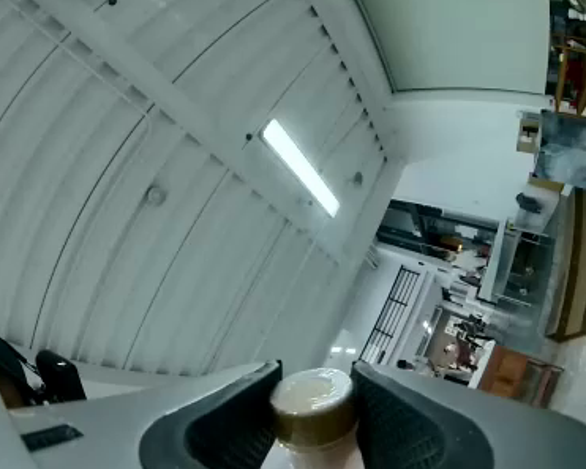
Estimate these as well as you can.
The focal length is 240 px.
Next: depth of the spot at pixel <484, 239> minus depth of the spot at pixel <277, 183>. I need it in feet.
Around 7.2 ft.

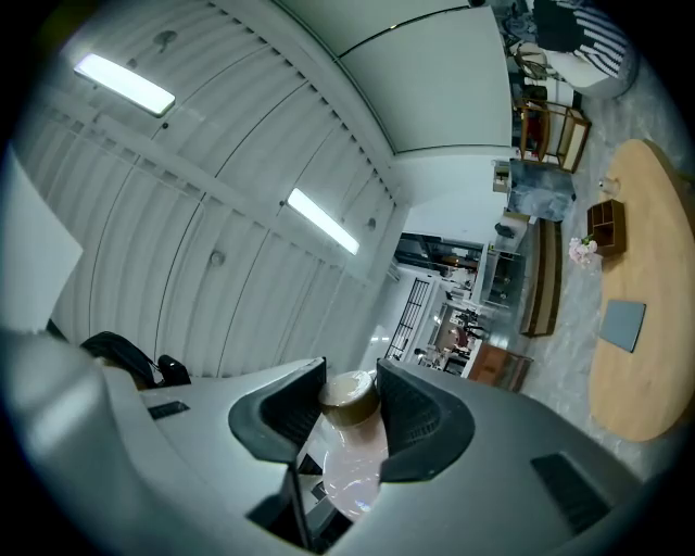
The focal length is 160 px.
Next: depth of the spot at pixel <399, 176> minus depth of the spot at pixel <333, 222>. I need it in feet.
Around 2.9 ft.

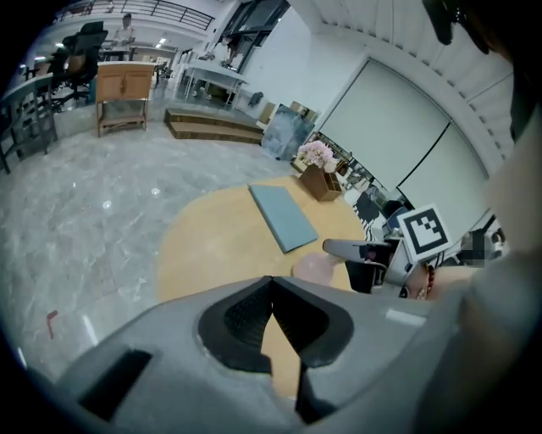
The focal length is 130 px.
Next: depth of the spot at pixel <367, 201> minus depth of the spot at pixel <281, 191>. I need it in feet.
Around 4.2 ft.

